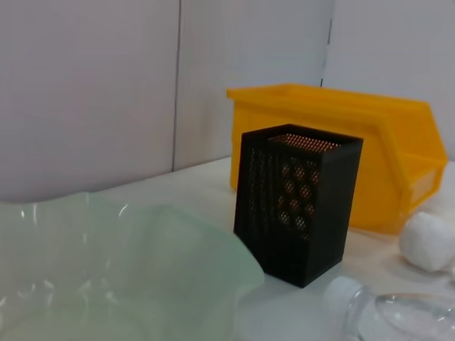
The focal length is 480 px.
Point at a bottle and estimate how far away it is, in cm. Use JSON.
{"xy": [388, 330], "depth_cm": 29.0}
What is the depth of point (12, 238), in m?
0.334
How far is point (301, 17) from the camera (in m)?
0.806
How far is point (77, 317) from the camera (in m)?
0.316
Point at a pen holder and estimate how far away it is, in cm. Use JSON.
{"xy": [297, 171], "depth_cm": 35.5}
